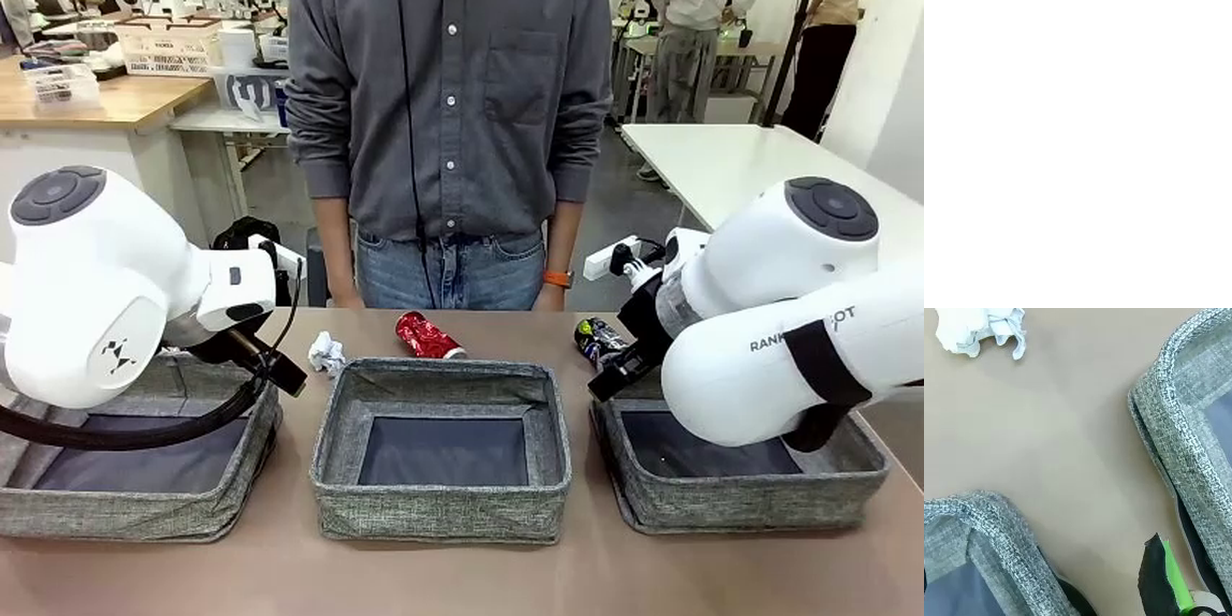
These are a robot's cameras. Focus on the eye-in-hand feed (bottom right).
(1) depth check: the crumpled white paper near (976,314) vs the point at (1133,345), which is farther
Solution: the point at (1133,345)
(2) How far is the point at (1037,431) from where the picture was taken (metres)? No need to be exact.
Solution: roughly 0.24 m
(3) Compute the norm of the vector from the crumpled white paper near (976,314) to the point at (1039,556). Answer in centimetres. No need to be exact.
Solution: roughly 14 cm
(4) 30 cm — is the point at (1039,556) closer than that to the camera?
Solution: yes
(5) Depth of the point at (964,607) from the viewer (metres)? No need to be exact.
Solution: roughly 0.22 m
